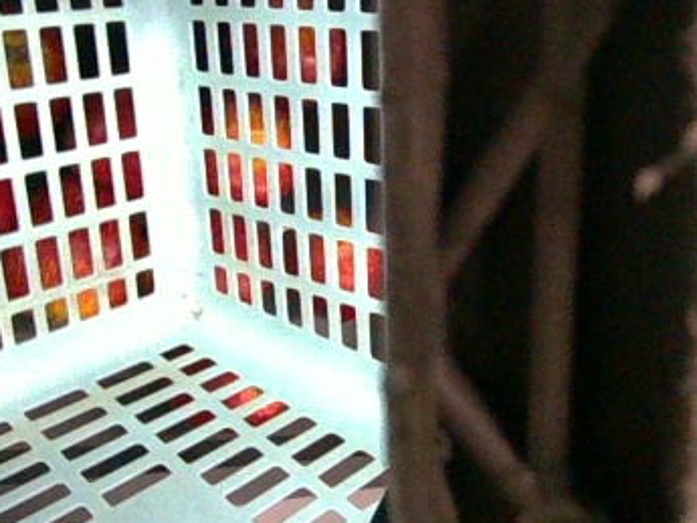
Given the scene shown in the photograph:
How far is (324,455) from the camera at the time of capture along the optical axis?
0.322 meters

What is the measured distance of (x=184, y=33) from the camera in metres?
0.357

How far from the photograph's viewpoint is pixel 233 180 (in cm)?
36.3

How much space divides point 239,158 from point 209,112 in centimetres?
3.1

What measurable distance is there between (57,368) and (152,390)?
41mm

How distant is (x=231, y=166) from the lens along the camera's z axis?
0.360m

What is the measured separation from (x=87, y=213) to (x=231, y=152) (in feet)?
0.214

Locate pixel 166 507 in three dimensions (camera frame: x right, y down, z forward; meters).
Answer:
(-0.063, 0.086, 0.297)

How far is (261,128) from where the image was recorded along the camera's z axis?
338 mm

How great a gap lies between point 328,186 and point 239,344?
3.98 inches

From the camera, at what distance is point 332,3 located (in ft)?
0.974

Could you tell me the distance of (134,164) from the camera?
370 millimetres

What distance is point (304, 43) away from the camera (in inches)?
12.18

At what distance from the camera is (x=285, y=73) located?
0.319 meters

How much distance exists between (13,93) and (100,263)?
0.084 metres

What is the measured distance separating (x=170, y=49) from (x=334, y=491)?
20.1cm

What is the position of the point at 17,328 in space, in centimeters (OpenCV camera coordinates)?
(-13.6, 2.7, 34.9)

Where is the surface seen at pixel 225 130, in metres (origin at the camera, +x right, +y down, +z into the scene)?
(-0.053, -0.057, 0.354)
